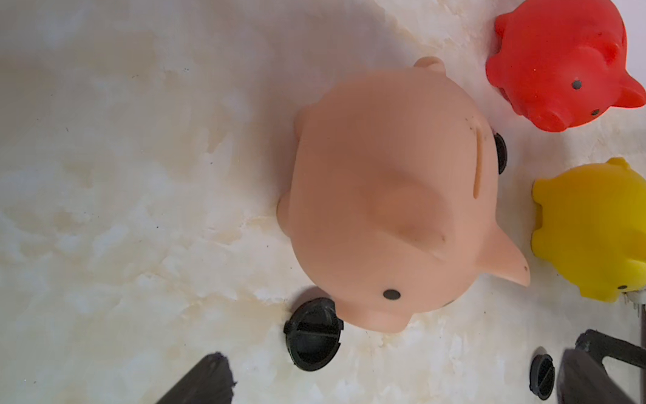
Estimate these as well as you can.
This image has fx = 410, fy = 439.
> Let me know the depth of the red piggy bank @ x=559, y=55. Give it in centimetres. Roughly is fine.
28 centimetres
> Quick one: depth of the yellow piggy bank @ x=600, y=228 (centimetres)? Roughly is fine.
32 centimetres
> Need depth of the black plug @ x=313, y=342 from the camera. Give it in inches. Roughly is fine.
9 inches
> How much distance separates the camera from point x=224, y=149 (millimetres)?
215 millimetres
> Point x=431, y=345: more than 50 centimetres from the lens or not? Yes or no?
no
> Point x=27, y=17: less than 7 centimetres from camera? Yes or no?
no
